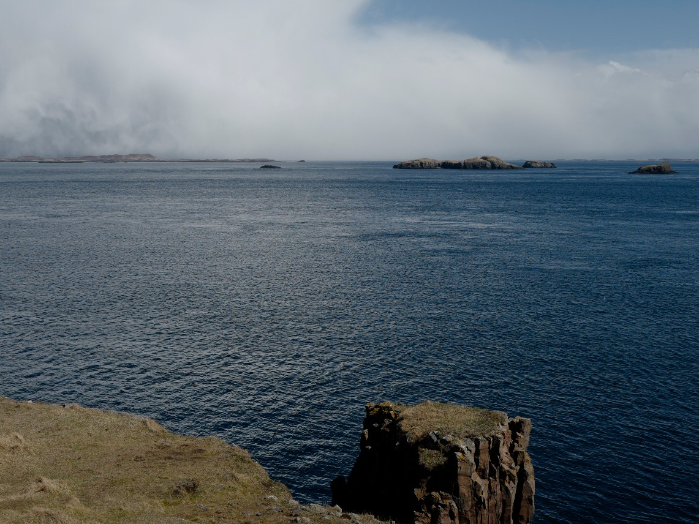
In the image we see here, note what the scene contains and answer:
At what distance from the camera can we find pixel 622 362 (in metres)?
59.8

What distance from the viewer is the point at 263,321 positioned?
258ft

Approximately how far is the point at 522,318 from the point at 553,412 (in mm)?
24833

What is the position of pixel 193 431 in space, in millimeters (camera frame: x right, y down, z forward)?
(-11623, 12995, 51130)

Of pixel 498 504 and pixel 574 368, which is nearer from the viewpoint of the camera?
pixel 498 504

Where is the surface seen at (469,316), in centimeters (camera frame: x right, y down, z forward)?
(1445, 659, 7636)

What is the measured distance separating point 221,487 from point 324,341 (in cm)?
3227

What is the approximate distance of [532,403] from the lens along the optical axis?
52519 mm

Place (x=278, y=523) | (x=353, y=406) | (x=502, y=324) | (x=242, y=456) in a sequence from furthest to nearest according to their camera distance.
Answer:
(x=502, y=324) → (x=353, y=406) → (x=242, y=456) → (x=278, y=523)

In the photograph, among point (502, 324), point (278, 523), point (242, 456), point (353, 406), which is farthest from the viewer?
point (502, 324)

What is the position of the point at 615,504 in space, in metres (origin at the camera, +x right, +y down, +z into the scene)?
(16.87, 15.40, 39.09)

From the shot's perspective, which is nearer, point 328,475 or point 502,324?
point 328,475

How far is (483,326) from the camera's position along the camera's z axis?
7214 centimetres

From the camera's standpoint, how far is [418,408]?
4167 cm

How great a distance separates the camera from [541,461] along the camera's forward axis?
44604 millimetres

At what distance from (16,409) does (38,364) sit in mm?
15184

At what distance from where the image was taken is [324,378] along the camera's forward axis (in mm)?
60438

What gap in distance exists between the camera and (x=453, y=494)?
1401 inches

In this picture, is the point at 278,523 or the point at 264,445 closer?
the point at 278,523

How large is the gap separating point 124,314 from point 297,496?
46992mm

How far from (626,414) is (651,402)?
333 centimetres

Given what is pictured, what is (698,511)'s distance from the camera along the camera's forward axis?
3731 cm

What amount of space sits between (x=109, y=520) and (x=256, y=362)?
108ft
